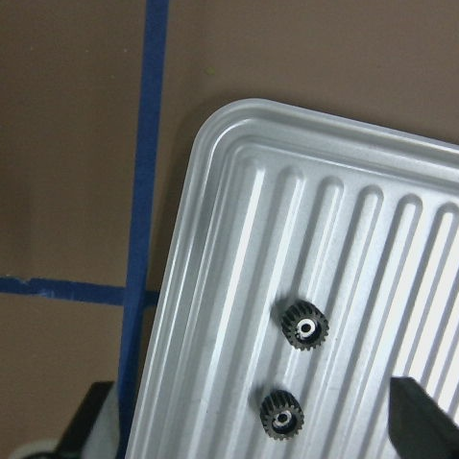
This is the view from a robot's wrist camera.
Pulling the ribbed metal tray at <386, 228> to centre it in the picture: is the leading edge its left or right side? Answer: Left
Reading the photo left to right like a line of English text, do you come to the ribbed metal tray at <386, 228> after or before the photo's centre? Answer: After
